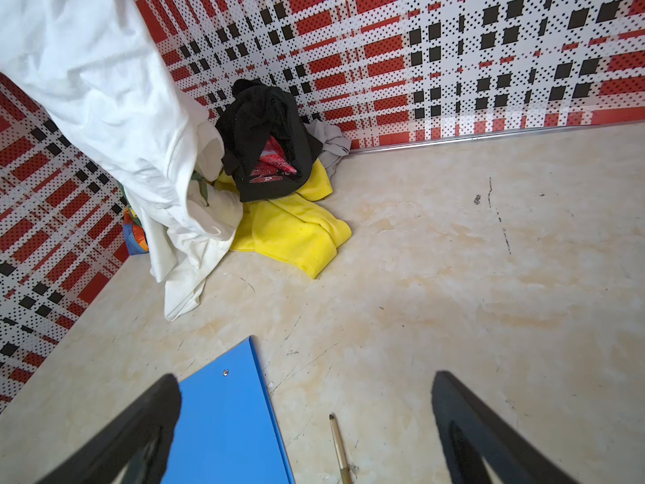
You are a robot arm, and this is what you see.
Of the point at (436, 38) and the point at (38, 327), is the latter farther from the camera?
yep
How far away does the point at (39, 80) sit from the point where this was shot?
0.257 m
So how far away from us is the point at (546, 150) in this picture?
0.446 m
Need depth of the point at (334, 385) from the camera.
0.322 m
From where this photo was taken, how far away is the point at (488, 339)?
0.306 m
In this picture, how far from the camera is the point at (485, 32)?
0.442 m
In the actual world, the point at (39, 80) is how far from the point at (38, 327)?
0.535 m
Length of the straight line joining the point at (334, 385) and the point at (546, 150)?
0.466 m
